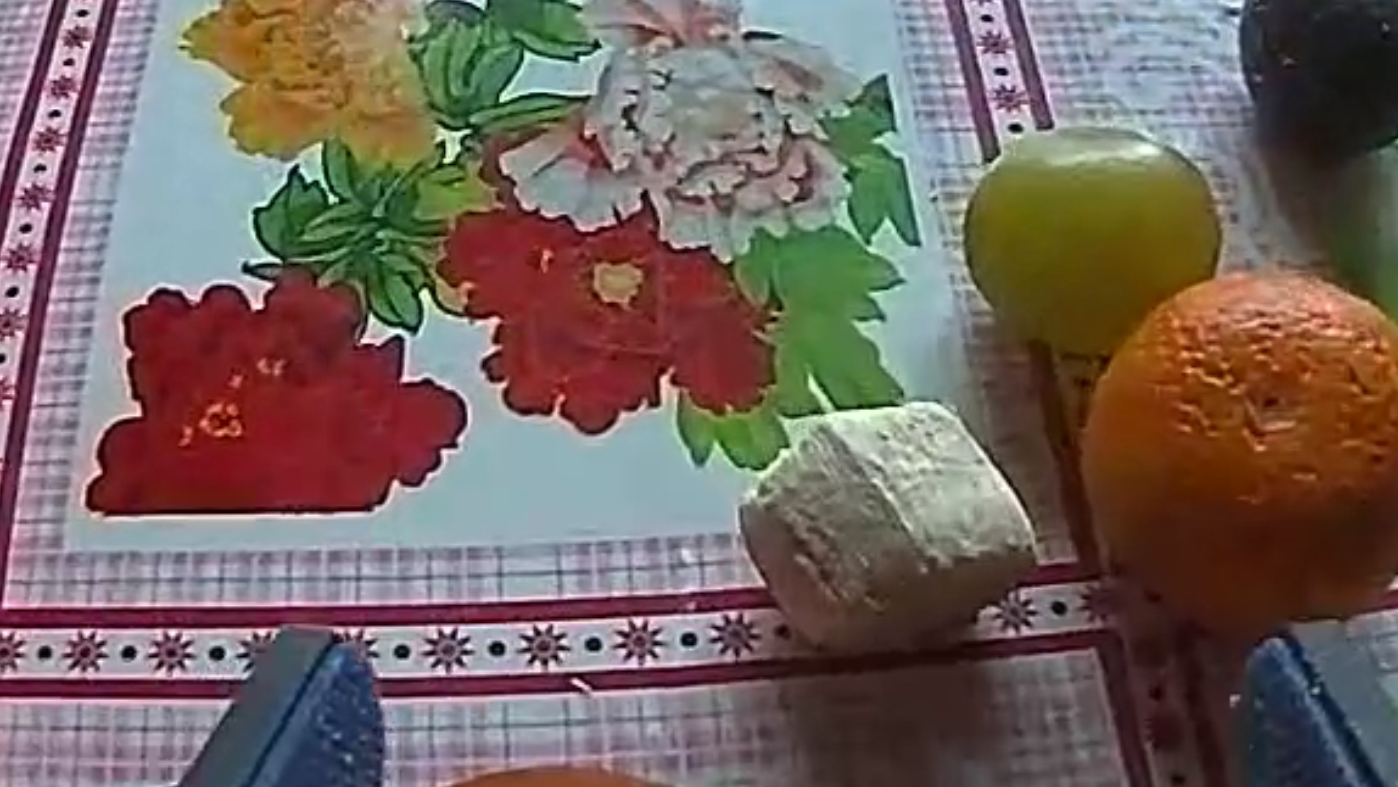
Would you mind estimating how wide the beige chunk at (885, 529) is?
0.9 in
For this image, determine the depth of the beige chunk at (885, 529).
5.1 in
